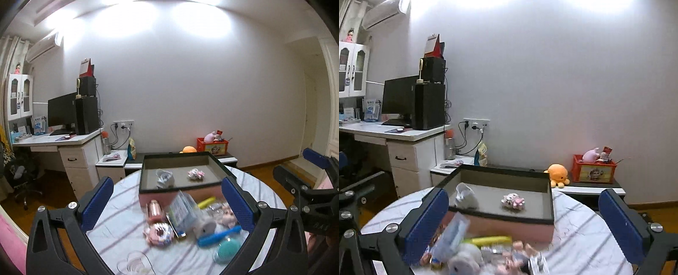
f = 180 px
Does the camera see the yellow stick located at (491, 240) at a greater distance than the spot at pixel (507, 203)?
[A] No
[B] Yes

A

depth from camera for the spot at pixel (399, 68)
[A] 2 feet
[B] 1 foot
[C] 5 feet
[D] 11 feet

C

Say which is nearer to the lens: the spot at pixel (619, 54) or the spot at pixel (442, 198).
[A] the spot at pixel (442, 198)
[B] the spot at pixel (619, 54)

A

